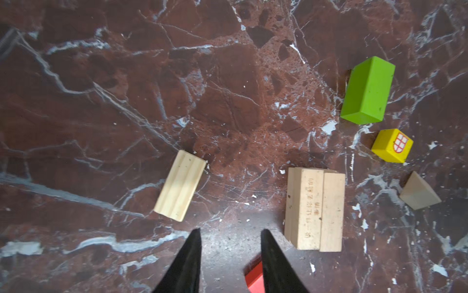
Which lateral side of the lime-green bar, as seen in the photo, are the fingertips on? -> left
From the camera's view, is my hand to the left of the yellow cube at (392, 144)? (Y/N) -> Y.
To place the lime-green bar at the yellow cube at (392, 144), would a person move it down or up in the picture? -> down
